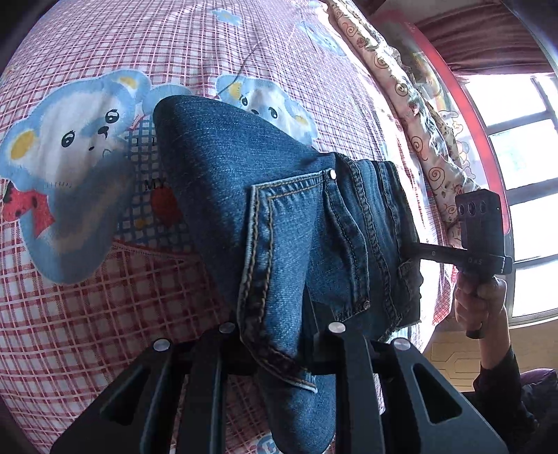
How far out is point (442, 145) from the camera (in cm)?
47.8

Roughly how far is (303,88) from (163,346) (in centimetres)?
28.7

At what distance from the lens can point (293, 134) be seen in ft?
0.623

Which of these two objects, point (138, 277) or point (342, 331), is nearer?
point (342, 331)

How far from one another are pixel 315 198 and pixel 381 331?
0.479 feet

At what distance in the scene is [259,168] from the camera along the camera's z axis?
10.9cm

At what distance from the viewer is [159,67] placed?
0.115 meters

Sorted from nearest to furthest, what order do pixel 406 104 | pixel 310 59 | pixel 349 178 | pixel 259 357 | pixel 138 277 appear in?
pixel 259 357 < pixel 138 277 < pixel 349 178 < pixel 310 59 < pixel 406 104

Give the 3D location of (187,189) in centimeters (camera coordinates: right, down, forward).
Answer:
(-3.9, -1.9, 8.5)

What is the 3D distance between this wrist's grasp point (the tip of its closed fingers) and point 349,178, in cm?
11.1

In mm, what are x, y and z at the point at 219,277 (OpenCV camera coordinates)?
(-24, 18, 83)

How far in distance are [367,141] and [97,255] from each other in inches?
14.47

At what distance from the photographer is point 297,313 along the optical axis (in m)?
0.087

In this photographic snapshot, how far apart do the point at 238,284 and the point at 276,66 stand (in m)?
0.248

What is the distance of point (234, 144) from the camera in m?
0.102

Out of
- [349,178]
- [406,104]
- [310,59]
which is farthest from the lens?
[406,104]

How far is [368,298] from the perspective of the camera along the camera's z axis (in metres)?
0.167

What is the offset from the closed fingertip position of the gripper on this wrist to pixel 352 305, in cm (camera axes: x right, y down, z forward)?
(5.8, 2.0, 2.2)

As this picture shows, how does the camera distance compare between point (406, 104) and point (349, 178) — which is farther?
point (406, 104)

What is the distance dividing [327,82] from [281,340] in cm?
35.9

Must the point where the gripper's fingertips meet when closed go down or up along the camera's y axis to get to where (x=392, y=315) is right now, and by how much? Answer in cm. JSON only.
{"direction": "down", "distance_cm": 4.9}

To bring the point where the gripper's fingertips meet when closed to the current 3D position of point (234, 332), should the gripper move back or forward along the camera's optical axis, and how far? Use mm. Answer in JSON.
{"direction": "back", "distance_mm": 52}

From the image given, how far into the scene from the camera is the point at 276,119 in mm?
180

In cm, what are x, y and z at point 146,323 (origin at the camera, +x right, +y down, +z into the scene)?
(-7.4, 5.0, 9.5)

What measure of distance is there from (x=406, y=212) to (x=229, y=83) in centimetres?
23.2

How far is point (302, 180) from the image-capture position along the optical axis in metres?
0.132

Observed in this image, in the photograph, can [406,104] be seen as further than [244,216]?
Yes
